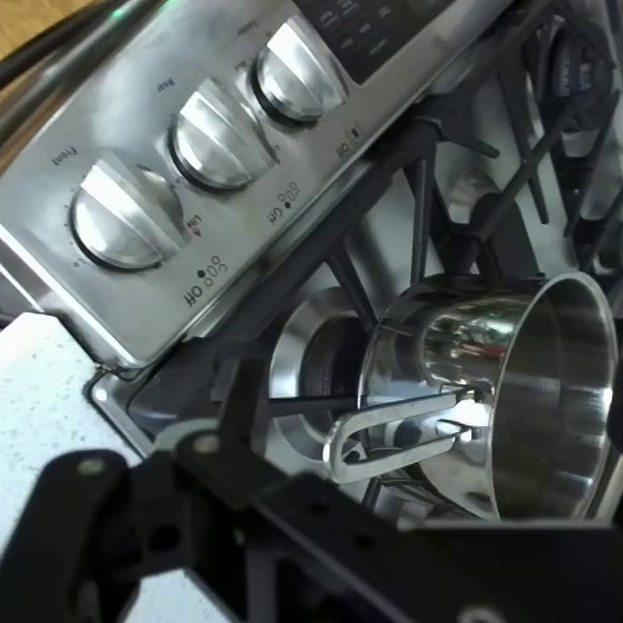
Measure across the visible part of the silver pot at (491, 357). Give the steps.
Actual size ~ 13.0 cm
Edge pixels: (459, 505), (483, 282)
Apparent size = sqrt((483 - 459)**2 + (505 - 282)**2) = 224 px
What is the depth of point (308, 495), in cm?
9.4
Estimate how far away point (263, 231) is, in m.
0.35
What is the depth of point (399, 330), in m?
0.38
